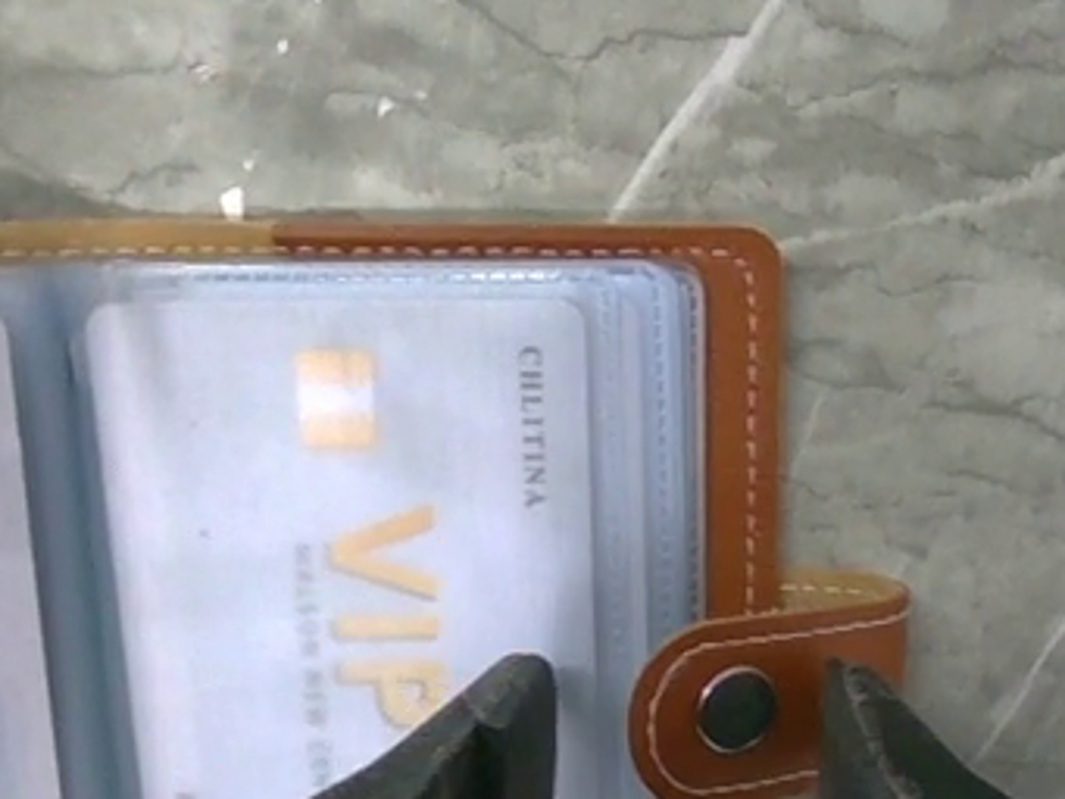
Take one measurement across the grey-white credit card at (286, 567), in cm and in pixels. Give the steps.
Real span: about 5.4 cm
Edge pixels: (118, 591), (592, 526)
Span in the image = sqrt((592 - 118)^2 + (591 - 526)^2) = 478 px
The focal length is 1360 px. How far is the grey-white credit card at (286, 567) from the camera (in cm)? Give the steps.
Depth = focal length * real span / span in the image = 1360 * 5.4 / 478 = 15.4 cm
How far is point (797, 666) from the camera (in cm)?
16.5
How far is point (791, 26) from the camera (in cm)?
15.5
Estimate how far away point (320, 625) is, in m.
0.155
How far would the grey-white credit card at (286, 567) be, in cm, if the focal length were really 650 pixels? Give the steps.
Depth = focal length * real span / span in the image = 650 * 5.4 / 478 = 7.3 cm
